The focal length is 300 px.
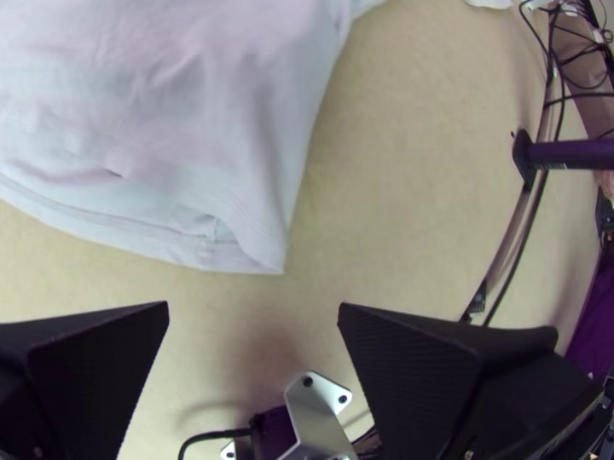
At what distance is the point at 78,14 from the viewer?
0.12 meters

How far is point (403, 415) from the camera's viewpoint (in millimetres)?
66

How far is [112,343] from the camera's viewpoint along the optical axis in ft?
0.20

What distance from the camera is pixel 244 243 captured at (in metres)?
0.17

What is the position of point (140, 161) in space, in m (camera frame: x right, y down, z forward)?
(-0.098, -0.042, 0.154)

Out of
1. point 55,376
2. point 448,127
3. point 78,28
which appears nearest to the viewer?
point 55,376

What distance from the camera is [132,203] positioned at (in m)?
0.15

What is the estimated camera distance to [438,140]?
0.689 feet

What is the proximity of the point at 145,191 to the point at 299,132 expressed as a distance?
102 mm

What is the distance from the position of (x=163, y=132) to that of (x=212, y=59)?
0.06 m

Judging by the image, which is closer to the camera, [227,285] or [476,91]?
[227,285]

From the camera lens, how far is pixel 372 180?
0.20 m

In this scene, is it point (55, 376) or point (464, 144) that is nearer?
point (55, 376)

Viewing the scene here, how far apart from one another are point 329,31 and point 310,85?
0.165 feet

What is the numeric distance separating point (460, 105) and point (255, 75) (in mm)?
174

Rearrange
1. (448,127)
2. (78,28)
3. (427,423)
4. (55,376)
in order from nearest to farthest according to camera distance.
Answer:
(55,376)
(427,423)
(78,28)
(448,127)

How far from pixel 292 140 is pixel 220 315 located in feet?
0.40

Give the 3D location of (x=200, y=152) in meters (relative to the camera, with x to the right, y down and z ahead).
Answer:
(-0.062, -0.047, 0.164)

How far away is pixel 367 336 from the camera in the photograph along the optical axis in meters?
0.09

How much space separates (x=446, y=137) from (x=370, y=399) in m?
0.20

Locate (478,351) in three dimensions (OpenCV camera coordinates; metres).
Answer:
(0.035, 0.023, 0.047)

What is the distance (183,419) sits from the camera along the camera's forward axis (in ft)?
0.58

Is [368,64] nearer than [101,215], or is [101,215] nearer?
[101,215]
